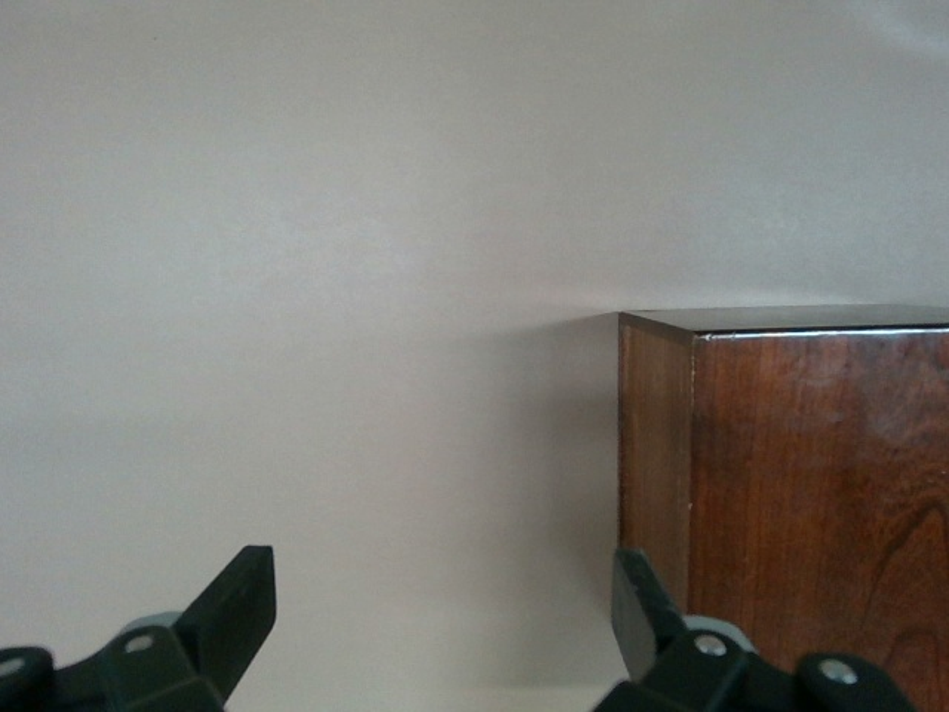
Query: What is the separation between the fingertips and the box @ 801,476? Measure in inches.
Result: 11.8 inches.
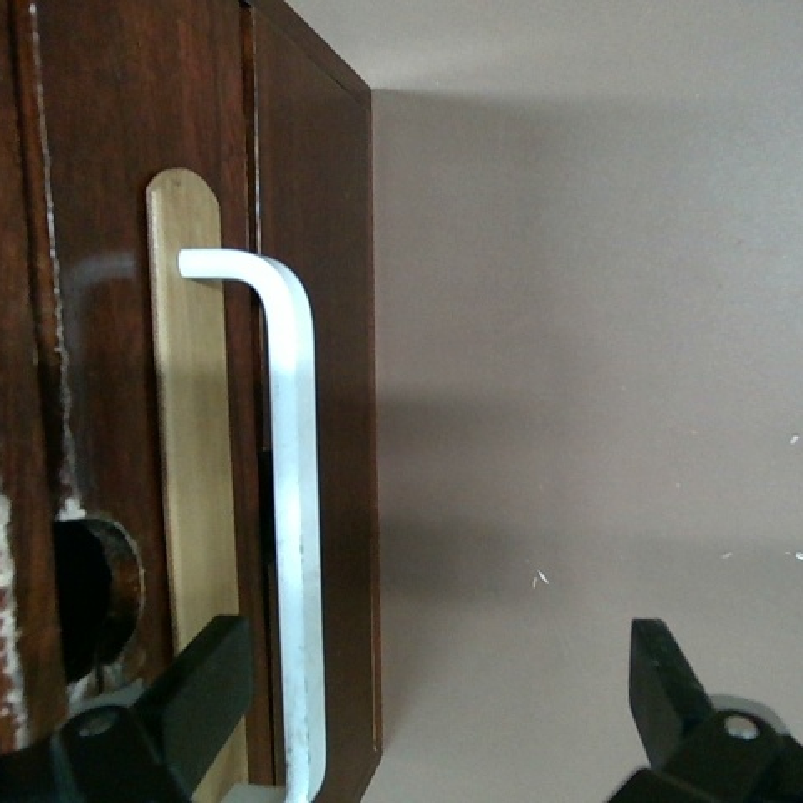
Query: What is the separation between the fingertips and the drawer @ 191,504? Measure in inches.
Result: 3.0 inches.
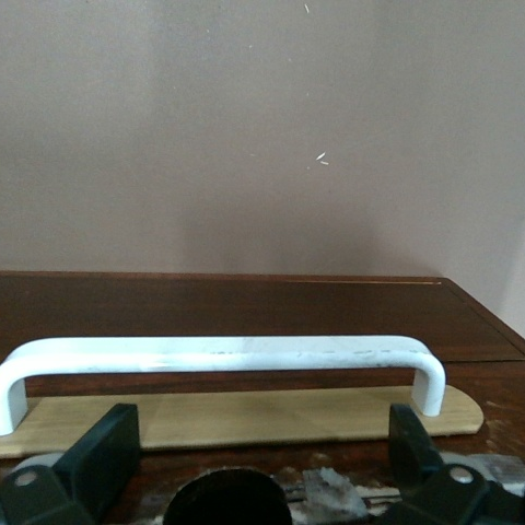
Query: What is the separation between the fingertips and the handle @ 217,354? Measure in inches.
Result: 1.5 inches.
